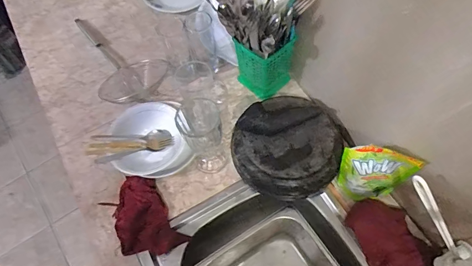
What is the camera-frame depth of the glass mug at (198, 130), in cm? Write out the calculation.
Edge pixels: (195, 98), (208, 173)
Physical size parallel to the image plane ≈ 15.2 cm
Size in pixels = sqrt((208 - 195)^2 + (173 - 98)^2) = 76 px
Focal length ≈ 350 px
Distance from the camera = focal length * physical size / size in pixels = 350 * 15.2 / 76 = 70.0 cm
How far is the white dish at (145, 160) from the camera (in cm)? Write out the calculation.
Edge pixels: (110, 161), (191, 161)
Physical size parallel to the image plane ≈ 17.7 cm
Size in pixels = 191 - 110 = 81 px
Distance from the camera = focal length * physical size / size in pixels = 350 * 17.7 / 81 = 76.5 cm
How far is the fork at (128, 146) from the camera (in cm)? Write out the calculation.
Edge pixels: (85, 147), (172, 143)
Physical size parallel to the image plane ≈ 18.8 cm
Size in pixels = sqrt((172 - 85)^2 + (147 - 143)^2) = 87 px
Distance from the camera = focal length * physical size / size in pixels = 350 * 18.8 / 87 = 75.6 cm
